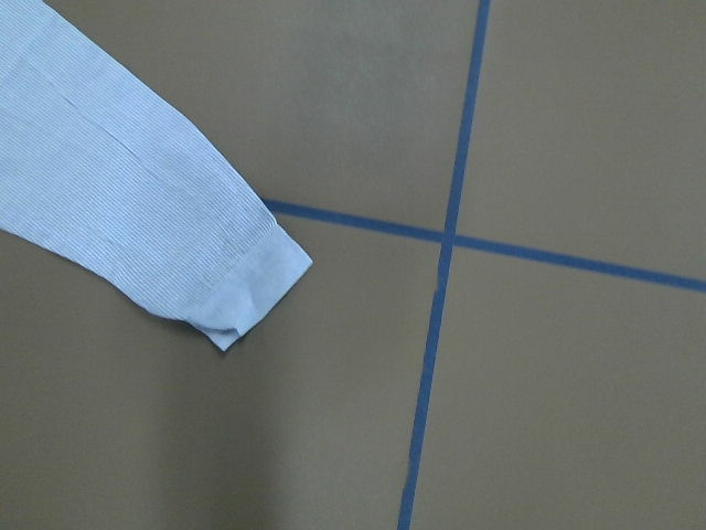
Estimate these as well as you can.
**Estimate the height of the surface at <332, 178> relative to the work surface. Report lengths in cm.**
Approximately 0.0 cm

